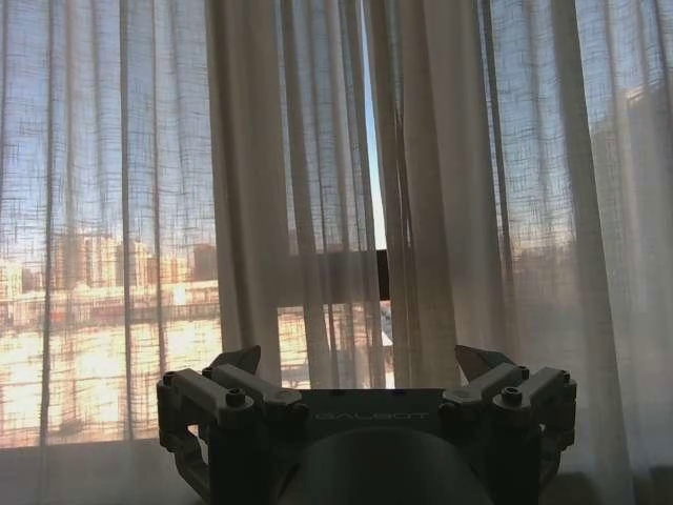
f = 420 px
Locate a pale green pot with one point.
No pale green pot in view, so I can't say.
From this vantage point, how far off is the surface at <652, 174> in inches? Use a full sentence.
The camera sees the surface at <652, 174> at a depth of 34.8 in.
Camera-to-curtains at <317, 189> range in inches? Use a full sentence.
The curtains at <317, 189> have a depth from the camera of 36.4 in.
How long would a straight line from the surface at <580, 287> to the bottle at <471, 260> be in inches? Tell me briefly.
I can't tell, because I don't see any bottle.
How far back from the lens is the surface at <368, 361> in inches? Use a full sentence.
In camera coordinates, the surface at <368, 361> has a depth of 35.6 in.
